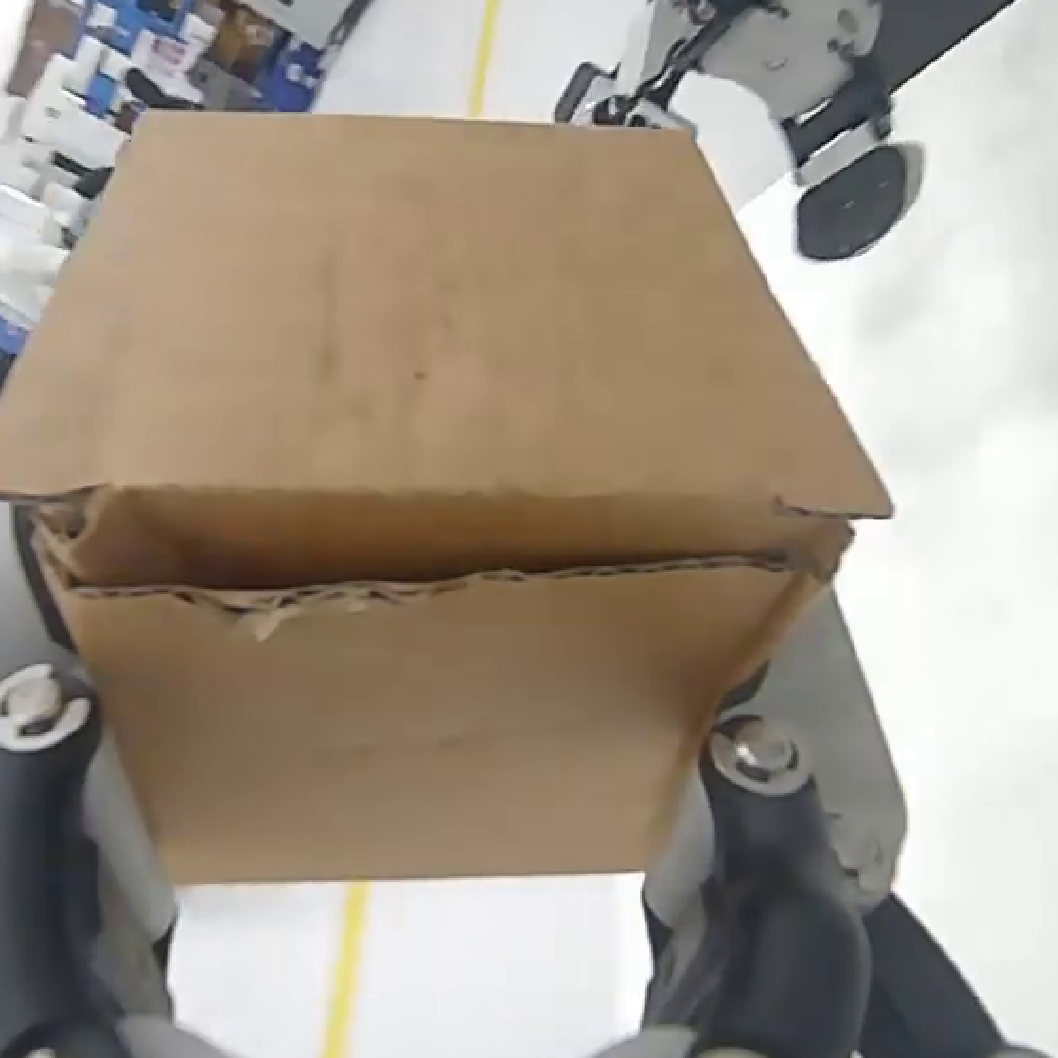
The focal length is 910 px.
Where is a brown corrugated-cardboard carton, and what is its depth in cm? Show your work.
Location: (421, 466)
Edge pixels: (12, 498), (884, 498)
Apparent size = 884 - 12 = 872 px
True size ≈ 7.5 cm
Distance = focal length * true size / apparent size = 910 * 7.5 / 872 = 7.8 cm
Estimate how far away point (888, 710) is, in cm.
46.2
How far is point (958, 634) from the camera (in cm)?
44.4
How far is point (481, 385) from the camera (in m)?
0.09
